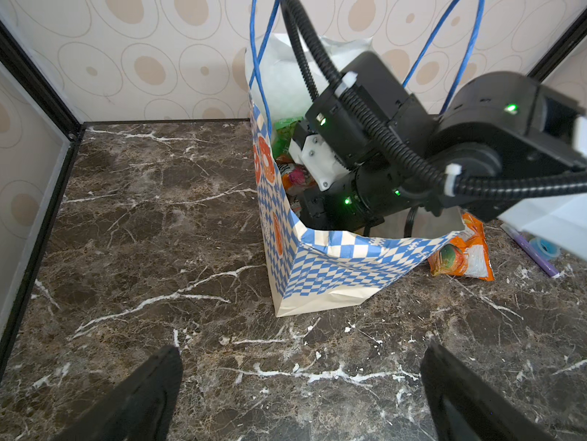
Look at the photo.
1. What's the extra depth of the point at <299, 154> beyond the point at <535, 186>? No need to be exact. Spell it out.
Nineteen centimetres
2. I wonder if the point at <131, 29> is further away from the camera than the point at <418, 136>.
Yep
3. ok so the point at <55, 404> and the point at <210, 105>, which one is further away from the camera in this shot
The point at <210, 105>
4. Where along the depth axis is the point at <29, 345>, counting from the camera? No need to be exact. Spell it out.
Thirty-seven centimetres
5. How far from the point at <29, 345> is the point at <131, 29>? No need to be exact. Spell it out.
Fifty-two centimetres
